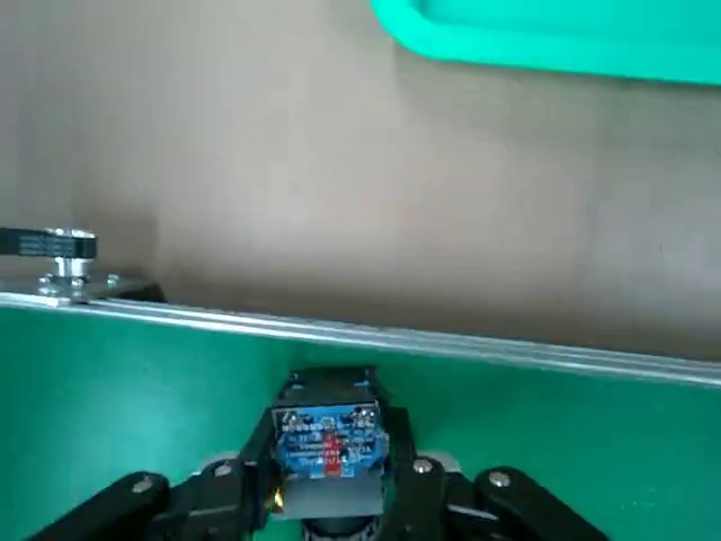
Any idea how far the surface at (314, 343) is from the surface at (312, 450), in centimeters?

4.7

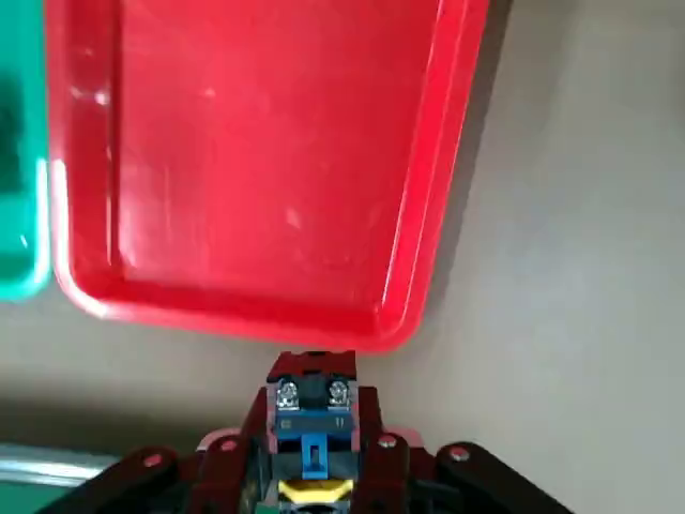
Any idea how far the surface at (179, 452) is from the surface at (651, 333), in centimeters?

41.4

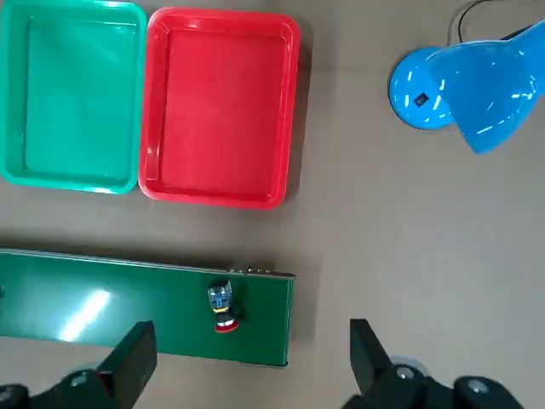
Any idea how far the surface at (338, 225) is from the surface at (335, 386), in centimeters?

30.9

